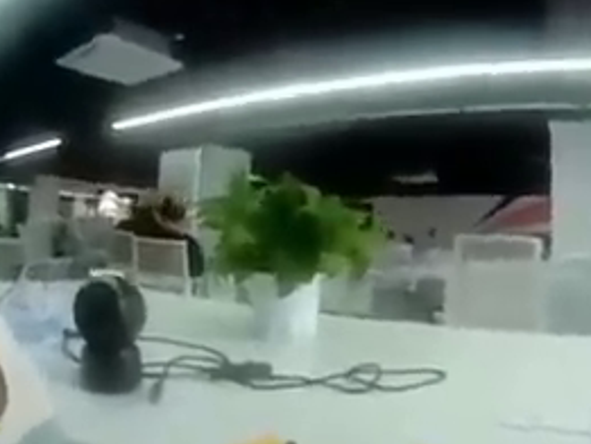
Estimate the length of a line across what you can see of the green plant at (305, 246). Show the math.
True size ≈ 34.2 cm
Endpoints: (206, 202), (363, 272)
Apparent size = √((363 − 206)² + (272 − 202)²) = 172 px
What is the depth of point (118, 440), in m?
0.364
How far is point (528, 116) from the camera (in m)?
4.897
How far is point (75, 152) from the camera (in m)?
4.581
